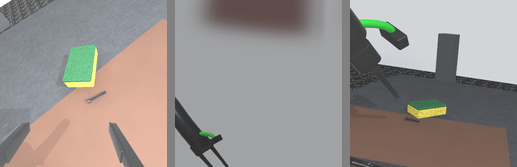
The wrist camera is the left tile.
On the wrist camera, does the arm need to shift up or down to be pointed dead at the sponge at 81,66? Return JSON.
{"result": "up"}
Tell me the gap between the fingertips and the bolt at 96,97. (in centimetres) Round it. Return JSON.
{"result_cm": 10}
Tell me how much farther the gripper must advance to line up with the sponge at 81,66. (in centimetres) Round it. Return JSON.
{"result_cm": 13}
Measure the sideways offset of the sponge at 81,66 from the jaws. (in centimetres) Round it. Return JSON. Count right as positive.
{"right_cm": 1}
